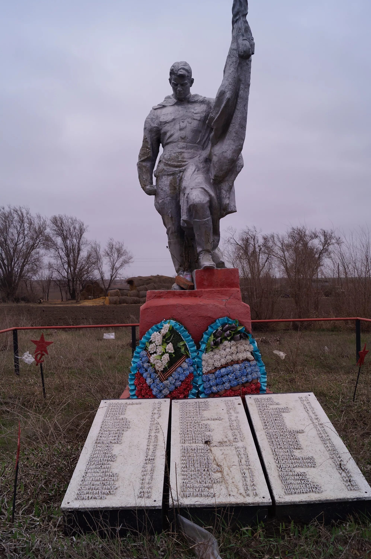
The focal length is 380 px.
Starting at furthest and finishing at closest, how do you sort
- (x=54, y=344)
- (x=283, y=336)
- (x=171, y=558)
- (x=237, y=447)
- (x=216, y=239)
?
(x=283, y=336)
(x=54, y=344)
(x=216, y=239)
(x=237, y=447)
(x=171, y=558)

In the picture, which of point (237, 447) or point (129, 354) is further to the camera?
point (129, 354)

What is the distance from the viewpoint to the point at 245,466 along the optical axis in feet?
5.66

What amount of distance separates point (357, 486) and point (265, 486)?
1.30 feet

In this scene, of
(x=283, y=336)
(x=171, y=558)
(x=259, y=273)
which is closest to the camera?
(x=171, y=558)

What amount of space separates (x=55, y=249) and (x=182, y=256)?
69.5ft

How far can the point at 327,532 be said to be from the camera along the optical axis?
156cm

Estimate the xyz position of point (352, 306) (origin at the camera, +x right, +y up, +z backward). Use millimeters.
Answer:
(4130, -678, -9406)

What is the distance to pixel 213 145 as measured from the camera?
304cm

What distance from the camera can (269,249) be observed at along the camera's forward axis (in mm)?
10891

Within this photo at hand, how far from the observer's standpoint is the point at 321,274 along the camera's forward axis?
10453mm

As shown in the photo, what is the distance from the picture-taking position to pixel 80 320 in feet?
42.7

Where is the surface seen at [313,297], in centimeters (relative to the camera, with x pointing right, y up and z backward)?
(348, -48, -1035)

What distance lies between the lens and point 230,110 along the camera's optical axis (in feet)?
9.21

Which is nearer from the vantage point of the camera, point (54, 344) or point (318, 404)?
point (318, 404)

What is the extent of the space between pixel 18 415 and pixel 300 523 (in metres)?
2.60

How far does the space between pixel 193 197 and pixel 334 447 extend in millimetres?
1931

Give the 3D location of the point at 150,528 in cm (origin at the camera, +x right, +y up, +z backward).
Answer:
(-15, -104, -159)

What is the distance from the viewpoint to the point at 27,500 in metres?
1.93

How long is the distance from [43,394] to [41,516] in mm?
2630

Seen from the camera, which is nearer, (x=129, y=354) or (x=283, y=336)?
(x=129, y=354)

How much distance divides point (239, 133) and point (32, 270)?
2021 cm

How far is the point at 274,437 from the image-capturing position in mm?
1889
